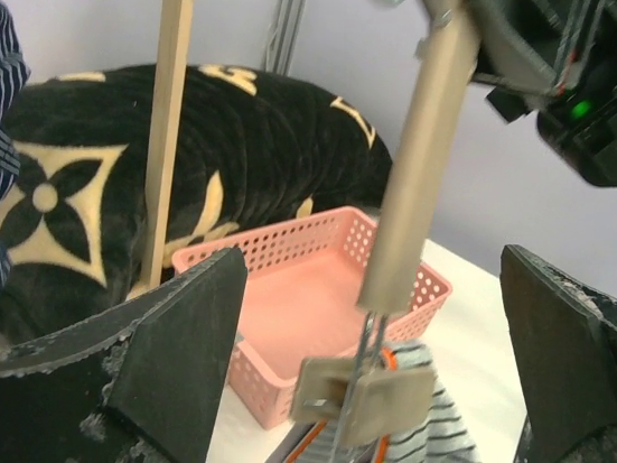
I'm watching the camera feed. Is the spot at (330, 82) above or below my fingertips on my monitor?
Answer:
In the camera image, the spot at (330, 82) is above the fingertips.
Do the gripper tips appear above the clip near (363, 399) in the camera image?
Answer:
Yes.
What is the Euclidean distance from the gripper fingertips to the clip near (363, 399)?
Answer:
It measures 1.8 in.
